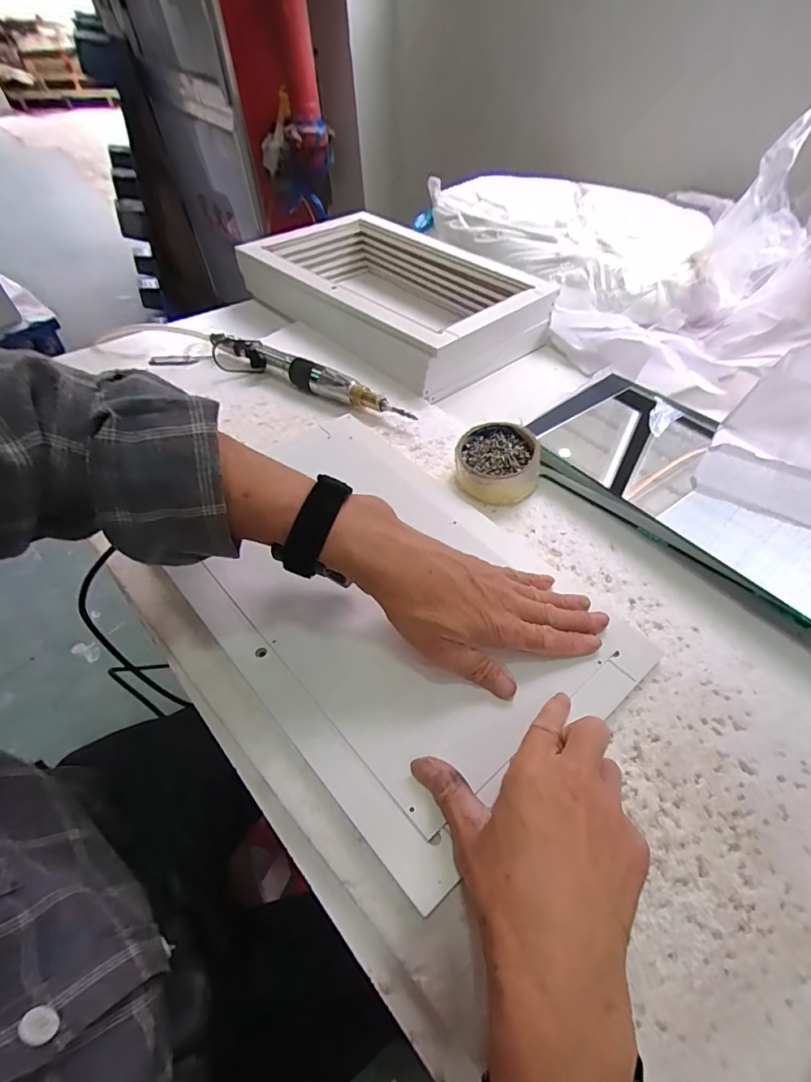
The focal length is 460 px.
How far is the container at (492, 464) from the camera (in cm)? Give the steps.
Opposite edges: (454, 464), (540, 464)
True size parallel to the image plane ~ 8.9 cm
Size in pixels = 540 - 454 = 86 px
Distance = focal length * true size / size in pixels = 460 * 8.9 / 86 = 47.6 cm
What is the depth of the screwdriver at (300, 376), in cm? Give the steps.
Opposite edges: (211, 355), (416, 416)
True size parallel to the image plane ~ 26.3 cm
Size in pixels = sqrt((416 - 211)**2 + (416 - 355)**2) = 214 px
Distance = focal length * true size / size in pixels = 460 * 26.3 / 214 = 56.5 cm
